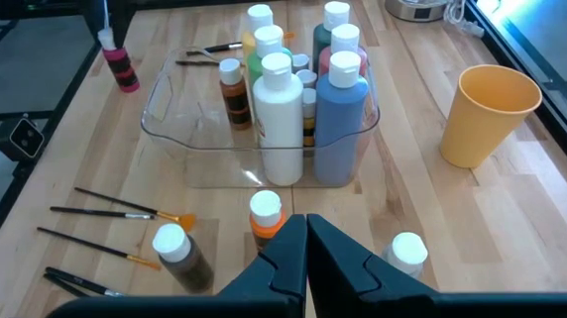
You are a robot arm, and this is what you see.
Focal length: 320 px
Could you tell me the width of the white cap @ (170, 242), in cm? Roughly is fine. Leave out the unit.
3
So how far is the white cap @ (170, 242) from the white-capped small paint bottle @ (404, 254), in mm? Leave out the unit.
186
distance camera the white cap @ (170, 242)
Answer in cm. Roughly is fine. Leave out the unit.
26
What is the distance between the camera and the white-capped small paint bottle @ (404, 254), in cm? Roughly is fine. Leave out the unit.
24
